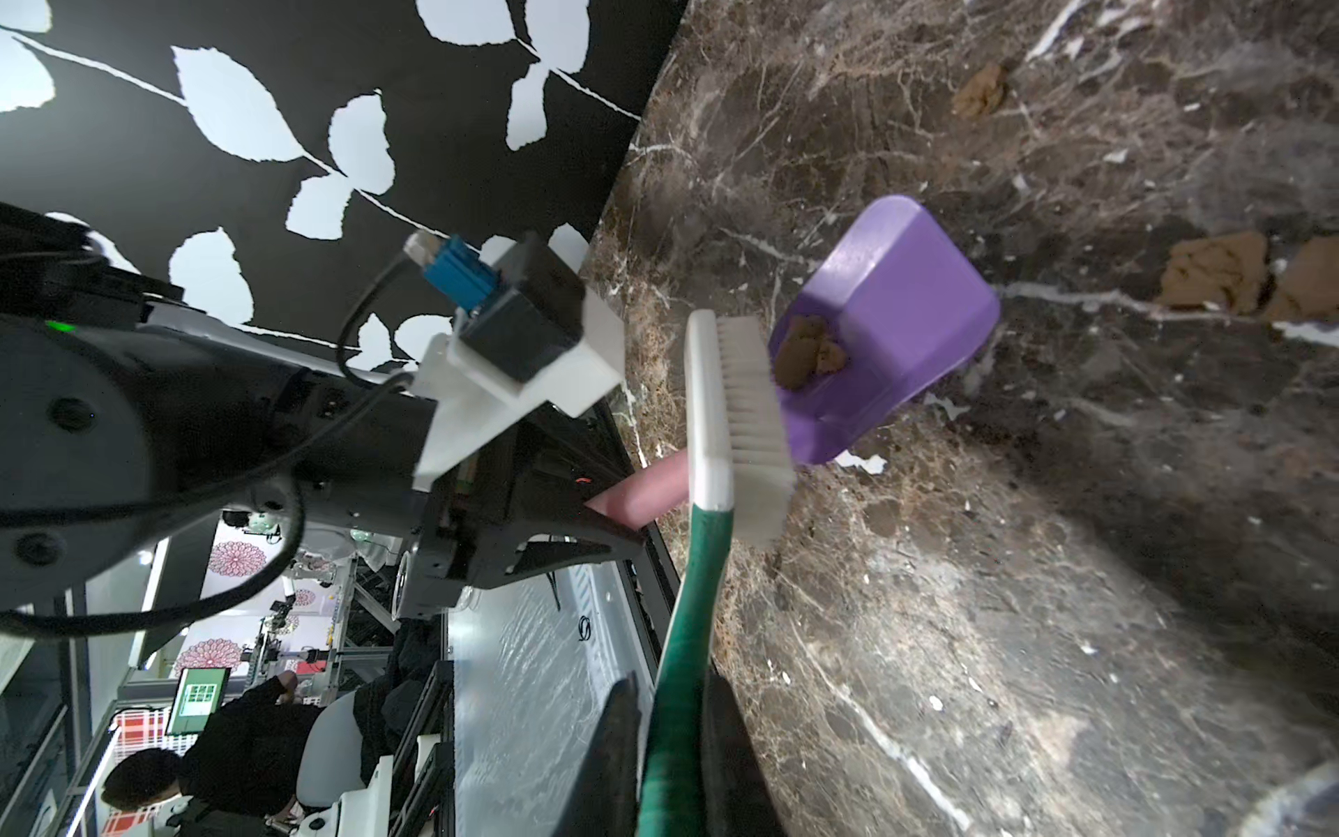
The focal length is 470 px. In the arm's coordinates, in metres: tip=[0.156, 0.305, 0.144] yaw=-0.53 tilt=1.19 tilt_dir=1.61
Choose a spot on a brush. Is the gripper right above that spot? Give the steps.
Brush: at (741, 472)
Going straight down, the gripper lands at: (965, 685)
Offset right in the picture ≈ 0.003 m
Offset up in the picture ≈ 0.048 m
Picture right, in the arm's axes = (cos(yaw), sin(yaw)) = (cos(-0.53), sin(-0.53)) = (0.863, -0.506)
Picture up, in the arm's axes = (-sin(yaw), cos(yaw)) = (0.506, 0.863)
Move = offset right × picture right + offset up × picture up = 0.003 × (0.863, -0.506) + 0.048 × (0.506, 0.863) = (0.027, 0.040) m
New position = tip + move = (0.156, 0.305) + (0.027, 0.040) = (0.183, 0.345) m
Length of the move = √(0.027² + 0.040²) = 0.048 m
Lined up (within 0.02 m)? 0.048 ≥ 0.02, so no
